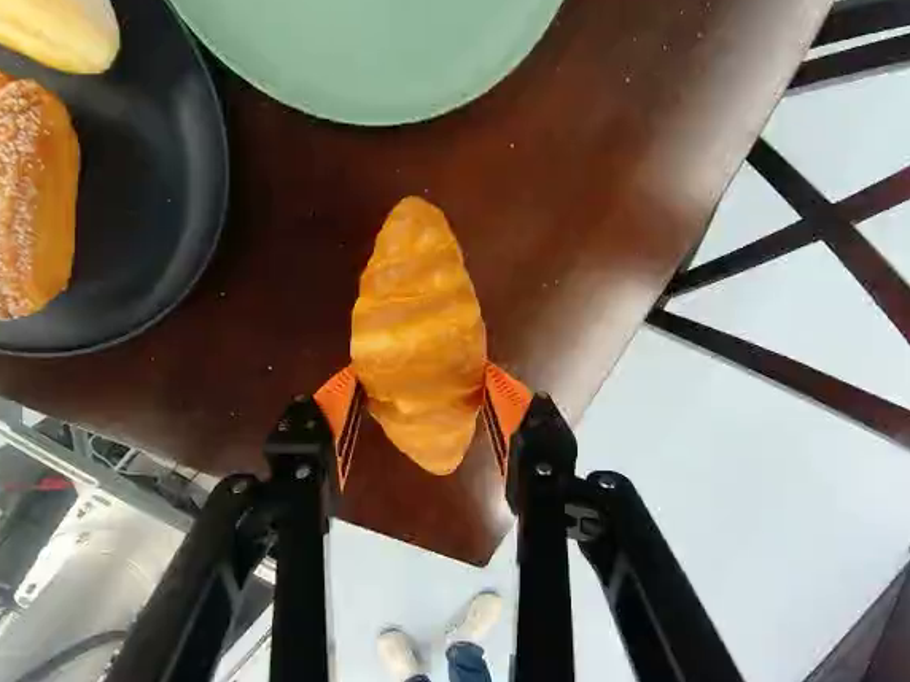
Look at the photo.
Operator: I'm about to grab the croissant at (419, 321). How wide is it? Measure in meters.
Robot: 0.058 meters
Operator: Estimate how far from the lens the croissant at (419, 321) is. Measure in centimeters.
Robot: 15.9 centimeters
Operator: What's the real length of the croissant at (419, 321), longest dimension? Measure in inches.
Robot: 4.9 inches
